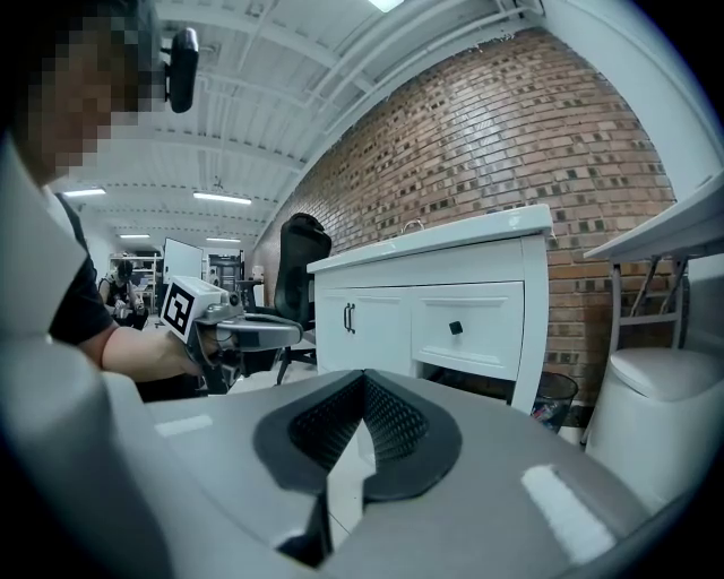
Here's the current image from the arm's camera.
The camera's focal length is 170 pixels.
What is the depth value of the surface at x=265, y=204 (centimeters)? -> Looks like 370.1 centimeters.
